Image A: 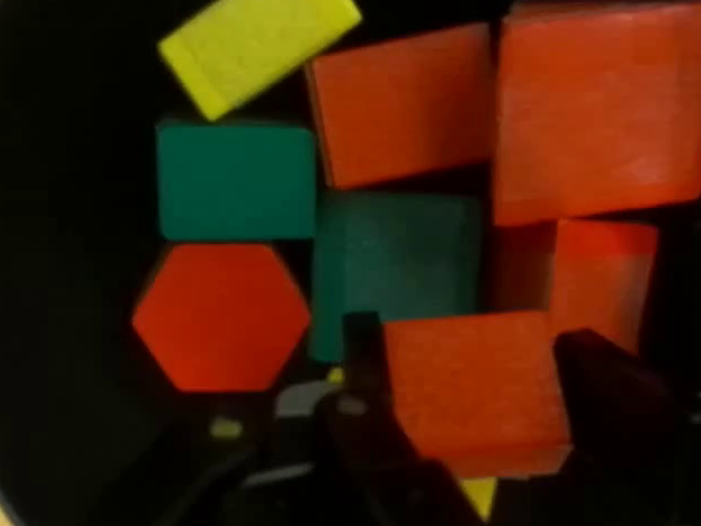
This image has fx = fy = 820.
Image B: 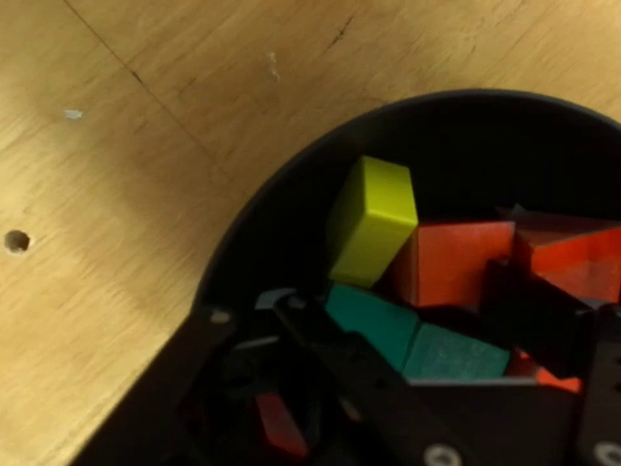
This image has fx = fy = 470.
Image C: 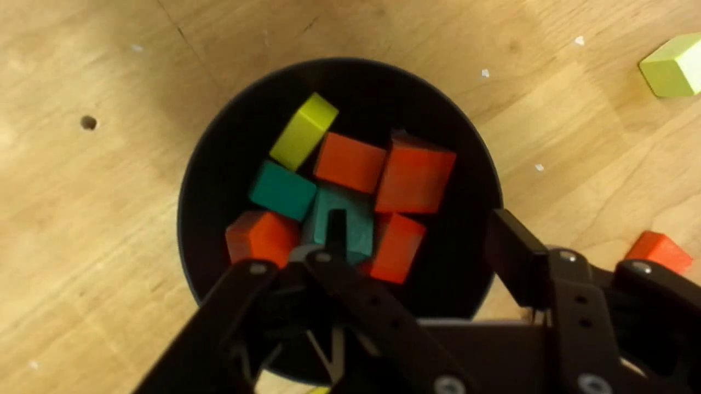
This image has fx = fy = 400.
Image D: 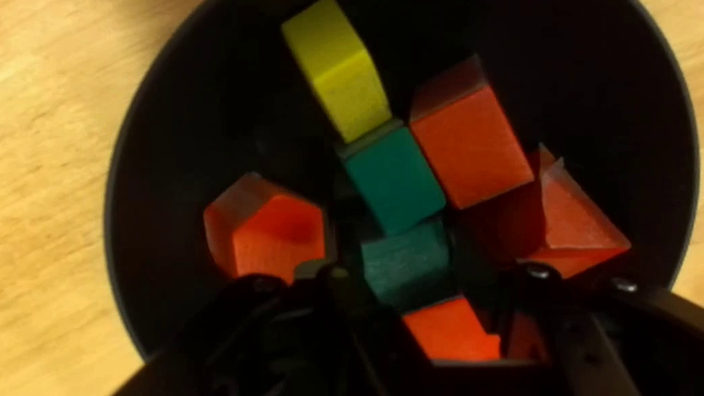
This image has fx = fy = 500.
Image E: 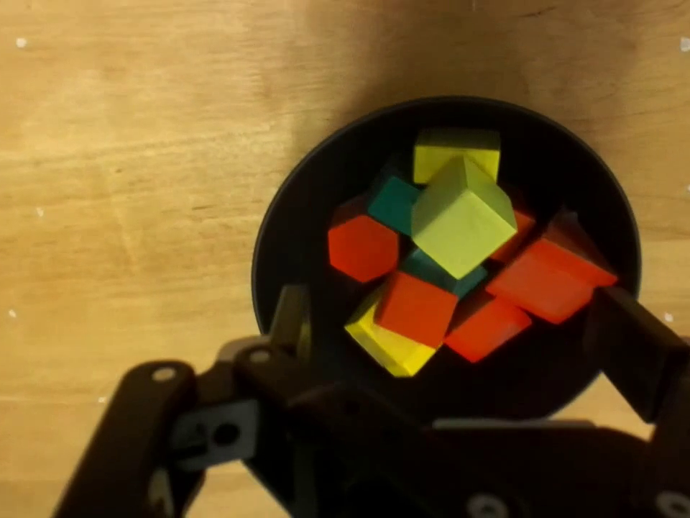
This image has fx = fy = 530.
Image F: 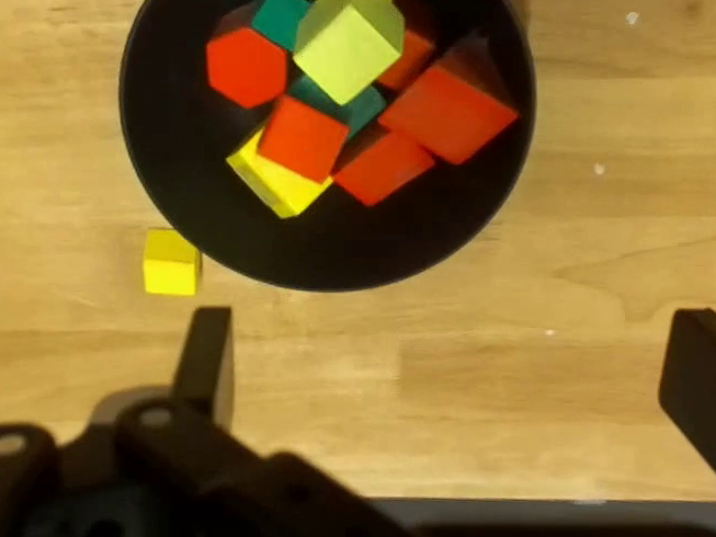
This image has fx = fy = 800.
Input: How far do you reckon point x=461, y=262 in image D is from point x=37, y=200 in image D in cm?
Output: 16.3 centimetres
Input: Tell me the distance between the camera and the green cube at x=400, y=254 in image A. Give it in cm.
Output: 18.3 centimetres
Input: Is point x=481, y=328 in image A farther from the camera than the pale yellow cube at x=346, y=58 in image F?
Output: No
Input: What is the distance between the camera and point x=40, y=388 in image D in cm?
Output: 21.5 centimetres
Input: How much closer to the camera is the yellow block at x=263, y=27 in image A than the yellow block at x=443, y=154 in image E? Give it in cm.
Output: 7.0 centimetres
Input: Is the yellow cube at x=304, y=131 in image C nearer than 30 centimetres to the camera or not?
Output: Yes
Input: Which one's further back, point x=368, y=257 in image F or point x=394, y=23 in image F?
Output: Point x=368, y=257 in image F
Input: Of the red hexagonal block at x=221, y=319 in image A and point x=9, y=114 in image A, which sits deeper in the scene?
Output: The red hexagonal block at x=221, y=319 in image A
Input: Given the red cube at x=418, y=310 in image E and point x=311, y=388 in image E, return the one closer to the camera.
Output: Point x=311, y=388 in image E
